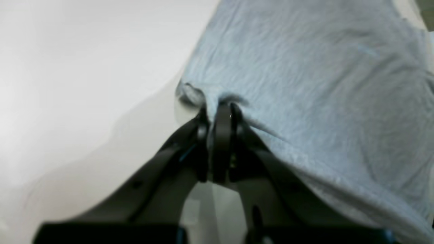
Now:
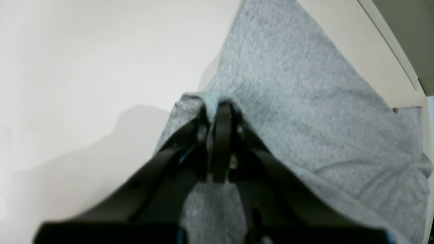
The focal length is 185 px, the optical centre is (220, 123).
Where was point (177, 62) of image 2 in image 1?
out of view
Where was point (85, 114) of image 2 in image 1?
out of view
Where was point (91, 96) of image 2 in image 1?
out of view
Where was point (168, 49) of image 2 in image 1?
out of view
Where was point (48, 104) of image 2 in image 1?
out of view
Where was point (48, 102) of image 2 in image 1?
out of view
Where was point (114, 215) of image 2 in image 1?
on the gripper
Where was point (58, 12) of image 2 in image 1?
out of view
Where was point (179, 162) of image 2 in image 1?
on the gripper
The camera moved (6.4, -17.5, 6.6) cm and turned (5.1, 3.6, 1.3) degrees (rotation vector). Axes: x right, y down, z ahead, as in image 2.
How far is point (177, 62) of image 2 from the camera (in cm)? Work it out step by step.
In image 1: out of view, so can't triangulate
Depth by eye: about 15.9 cm
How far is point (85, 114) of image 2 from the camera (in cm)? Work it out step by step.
In image 1: out of view, so can't triangulate
Depth by eye: about 12.5 cm
